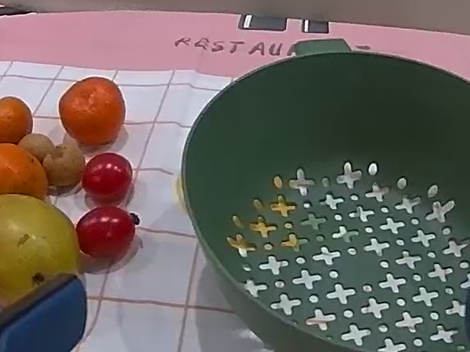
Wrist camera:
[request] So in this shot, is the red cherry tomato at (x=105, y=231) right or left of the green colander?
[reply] left
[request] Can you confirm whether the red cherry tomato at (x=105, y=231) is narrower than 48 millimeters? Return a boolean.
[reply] true
